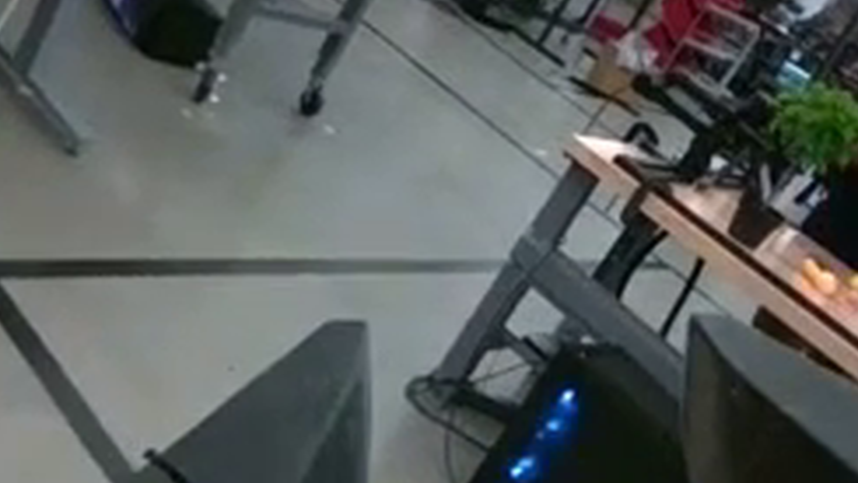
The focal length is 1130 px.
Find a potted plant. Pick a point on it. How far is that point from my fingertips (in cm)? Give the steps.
Where the fingertips would meet: at (523, 362), depth ≈ 10.9 cm
Potted plant: at (817, 127), depth ≈ 265.7 cm
Forward = object depth − fingertip depth = 265.7 − 10.9 = 254.8 cm
Right of the fingertips ≈ 94.0 cm
Down from the fingertips ≈ -11.7 cm
Total distance = √(forward² + right² + down²) = √(254.8² + 94.0² + (-11.7)²) = 271.8 cm
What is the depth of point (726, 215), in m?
2.769
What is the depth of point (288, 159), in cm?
405.6
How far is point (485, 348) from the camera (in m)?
3.011
